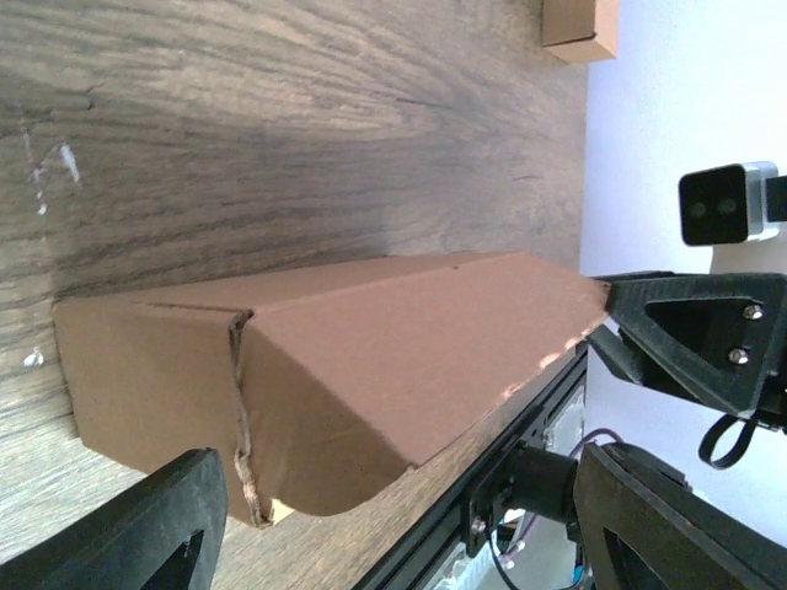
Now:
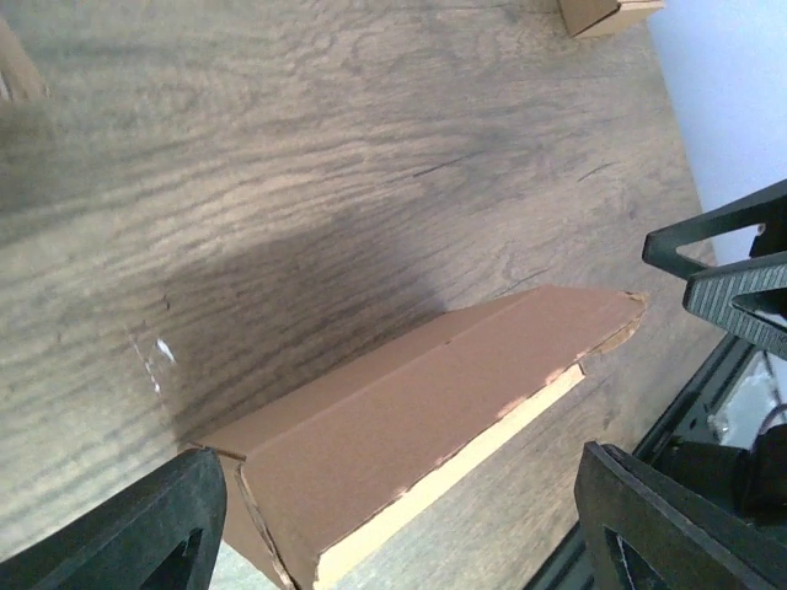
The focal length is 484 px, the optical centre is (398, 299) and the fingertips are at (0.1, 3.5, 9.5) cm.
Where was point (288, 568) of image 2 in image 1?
[260, 477]
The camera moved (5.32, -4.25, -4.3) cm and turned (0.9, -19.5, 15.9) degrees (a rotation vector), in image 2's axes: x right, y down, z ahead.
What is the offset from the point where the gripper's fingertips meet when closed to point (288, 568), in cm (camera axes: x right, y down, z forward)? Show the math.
Match in image 1: (260, 477)
Lens distortion: small
Without the rotation = (260, 477) rotated by (-0.9, 19.5, -15.9) degrees = (480, 490)
Parallax in x = 480 - 288 = 192 px
Pixels from centre = 480 - 398 = 82 px
Depth = (focal length · move right - pixels from centre · move ahead) / parallax = (484 · 5.32 - 82 · (-4.3)) / 192 = (2574.88 - (-352.6)) / 192 = 2927.48 / 192 = 15.2 cm
Right of the camera ≈ -3.5 cm
Down from the camera ≈ 8.6 cm
Offset = (right, down, depth) - fingertips = (-3.5, 8.6, 15.2) - (0.1, 3.5, 9.5) = (-3.6, 5.1, 5.7) cm
Would the fingertips close on that exact spot? no
